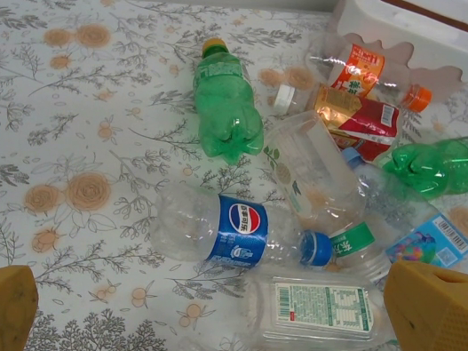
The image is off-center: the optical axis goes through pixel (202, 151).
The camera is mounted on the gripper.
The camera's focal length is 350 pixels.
**Question:** Give me the signed offset of the blue label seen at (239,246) from the camera along each of the axes x forward, y right, z up, in metres.
**Answer:** (0.272, 0.028, -0.074)

